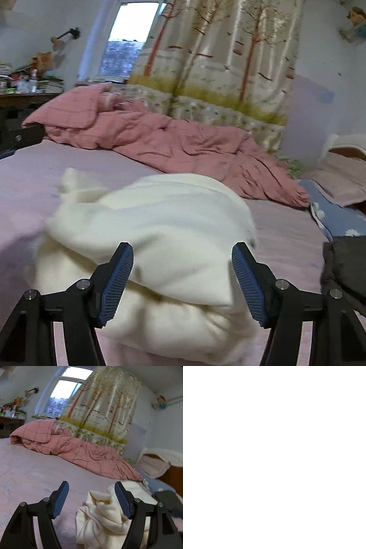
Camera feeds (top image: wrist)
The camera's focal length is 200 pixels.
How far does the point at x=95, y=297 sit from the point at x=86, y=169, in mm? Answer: 585 mm.
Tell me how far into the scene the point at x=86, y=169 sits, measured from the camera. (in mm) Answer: 573 mm.
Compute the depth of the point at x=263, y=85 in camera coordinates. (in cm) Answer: 116.0 cm.
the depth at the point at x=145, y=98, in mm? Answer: 1245 mm.
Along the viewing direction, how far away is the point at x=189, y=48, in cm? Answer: 115.7 cm.
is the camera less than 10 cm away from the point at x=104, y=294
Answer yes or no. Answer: Yes.
